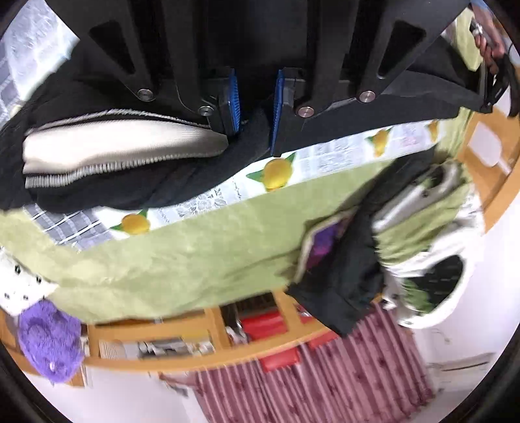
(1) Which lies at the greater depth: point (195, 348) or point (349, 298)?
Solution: point (195, 348)
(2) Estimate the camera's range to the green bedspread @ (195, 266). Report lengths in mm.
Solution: 465 millimeters
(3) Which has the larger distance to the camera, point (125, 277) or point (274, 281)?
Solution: point (274, 281)
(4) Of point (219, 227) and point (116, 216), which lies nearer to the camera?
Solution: point (116, 216)
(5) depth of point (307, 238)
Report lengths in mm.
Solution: 474 millimeters
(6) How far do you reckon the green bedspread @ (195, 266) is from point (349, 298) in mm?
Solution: 413 millimeters
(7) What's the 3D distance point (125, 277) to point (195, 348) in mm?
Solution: 1099 millimeters
